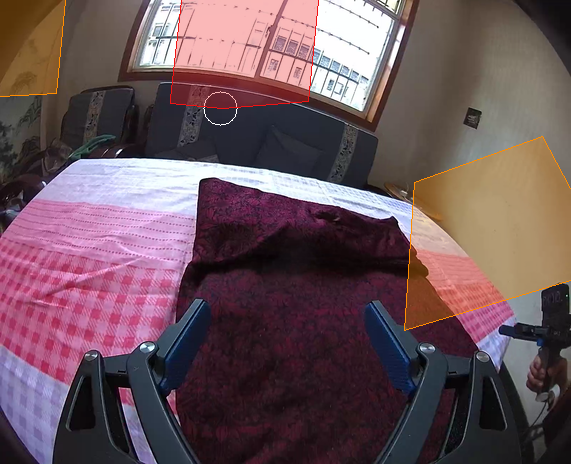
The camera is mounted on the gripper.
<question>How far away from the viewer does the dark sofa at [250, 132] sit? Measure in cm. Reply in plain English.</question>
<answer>Approximately 117.8 centimeters.</answer>
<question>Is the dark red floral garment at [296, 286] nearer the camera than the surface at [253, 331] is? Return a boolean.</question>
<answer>false</answer>
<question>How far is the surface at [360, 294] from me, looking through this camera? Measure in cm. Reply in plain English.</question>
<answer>I'd estimate 28.2 centimeters.</answer>
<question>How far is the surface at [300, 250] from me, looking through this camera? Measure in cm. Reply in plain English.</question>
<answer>Somewhere near 29.7 centimeters.</answer>
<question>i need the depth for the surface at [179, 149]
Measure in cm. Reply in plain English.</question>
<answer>Estimated at 110.0 centimeters.</answer>
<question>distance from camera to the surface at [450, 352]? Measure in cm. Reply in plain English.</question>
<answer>Somewhere near 22.3 centimeters.</answer>
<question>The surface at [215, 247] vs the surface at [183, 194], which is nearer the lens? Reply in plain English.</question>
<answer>Should be the surface at [215, 247].</answer>
